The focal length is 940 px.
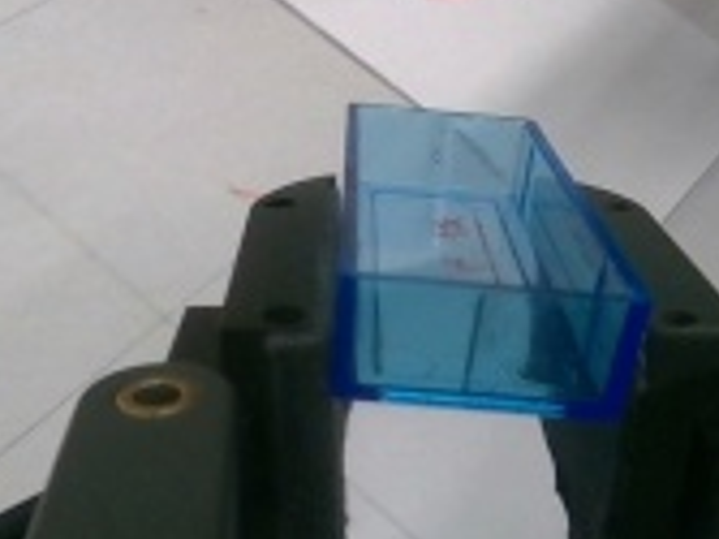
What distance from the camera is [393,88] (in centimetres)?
26.8

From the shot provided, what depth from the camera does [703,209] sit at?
10.62 inches

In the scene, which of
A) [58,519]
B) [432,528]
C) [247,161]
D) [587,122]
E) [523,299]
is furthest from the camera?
[587,122]

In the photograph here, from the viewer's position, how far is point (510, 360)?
0.088m

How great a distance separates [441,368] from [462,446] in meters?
0.127

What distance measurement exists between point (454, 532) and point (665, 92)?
16.3cm

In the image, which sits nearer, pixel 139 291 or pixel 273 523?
pixel 273 523

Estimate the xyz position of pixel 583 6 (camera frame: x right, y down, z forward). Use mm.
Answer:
(72, -84, 307)

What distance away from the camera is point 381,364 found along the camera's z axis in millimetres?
89

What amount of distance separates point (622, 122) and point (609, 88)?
0.013 metres

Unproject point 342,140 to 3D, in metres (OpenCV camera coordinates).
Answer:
(-0.004, -0.034, 0.254)

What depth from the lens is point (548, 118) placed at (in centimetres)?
27.5

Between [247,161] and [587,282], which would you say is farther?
[247,161]

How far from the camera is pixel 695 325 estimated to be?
8.9cm

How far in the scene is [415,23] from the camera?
28.4 centimetres

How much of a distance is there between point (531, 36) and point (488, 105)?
0.035m

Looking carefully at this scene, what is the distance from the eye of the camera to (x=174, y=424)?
7.5 cm

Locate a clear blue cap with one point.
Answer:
[475,265]
